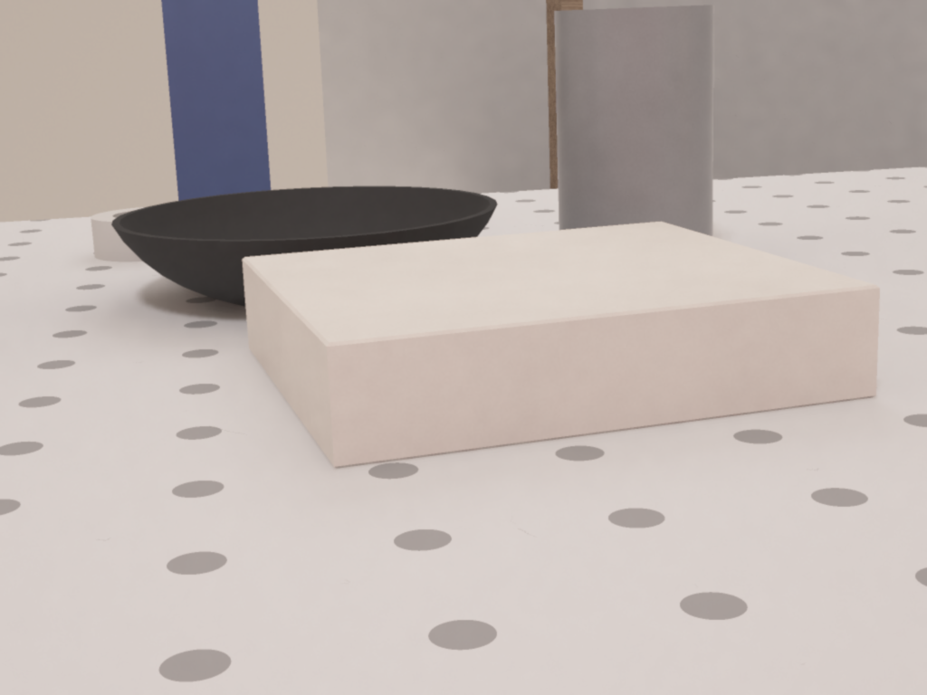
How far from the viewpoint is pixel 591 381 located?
13.78 inches

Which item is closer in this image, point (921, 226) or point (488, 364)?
point (488, 364)

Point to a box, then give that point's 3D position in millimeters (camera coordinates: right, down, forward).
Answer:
[549,337], at (22, -2, 344)

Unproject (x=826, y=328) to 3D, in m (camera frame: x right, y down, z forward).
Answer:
(0.097, -0.005, 0.368)

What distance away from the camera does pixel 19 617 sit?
10.10 inches

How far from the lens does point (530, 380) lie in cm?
34.5

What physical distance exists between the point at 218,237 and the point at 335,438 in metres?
0.281

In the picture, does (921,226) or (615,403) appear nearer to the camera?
(615,403)

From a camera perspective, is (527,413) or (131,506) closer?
(131,506)

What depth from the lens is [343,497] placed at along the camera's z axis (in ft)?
1.033

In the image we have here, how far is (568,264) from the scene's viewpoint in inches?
16.42

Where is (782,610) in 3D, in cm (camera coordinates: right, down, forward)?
(5.8, 4.8, 24.7)

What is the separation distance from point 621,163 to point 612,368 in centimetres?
21.3

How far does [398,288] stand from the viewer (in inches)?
15.38

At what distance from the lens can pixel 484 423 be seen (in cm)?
34.4

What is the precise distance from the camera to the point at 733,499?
0.304 m

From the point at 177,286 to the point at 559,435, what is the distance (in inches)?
10.83

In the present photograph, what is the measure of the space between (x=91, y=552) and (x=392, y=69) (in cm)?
535.2
